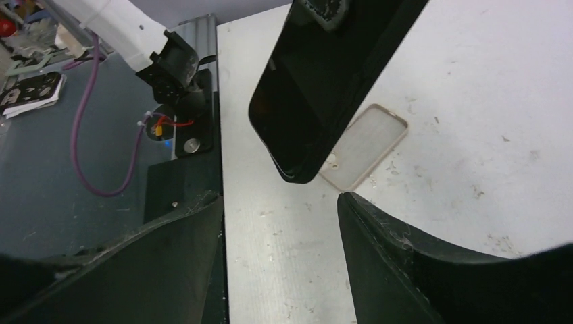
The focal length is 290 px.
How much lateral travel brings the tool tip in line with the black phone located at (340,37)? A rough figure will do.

3 centimetres right

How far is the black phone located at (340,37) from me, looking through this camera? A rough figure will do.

Around 13 centimetres

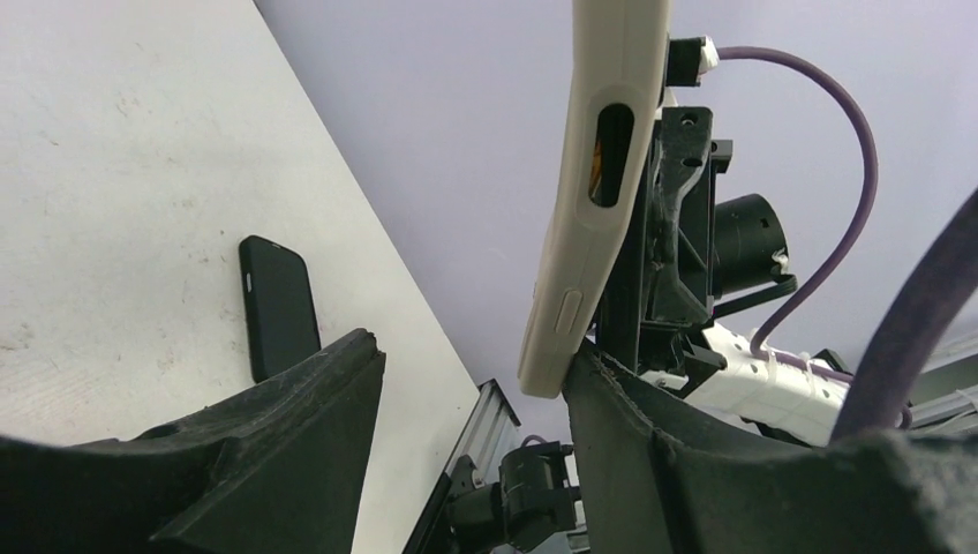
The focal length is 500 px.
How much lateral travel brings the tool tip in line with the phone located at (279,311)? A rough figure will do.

18 centimetres left

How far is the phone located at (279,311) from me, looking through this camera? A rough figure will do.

Around 45 centimetres

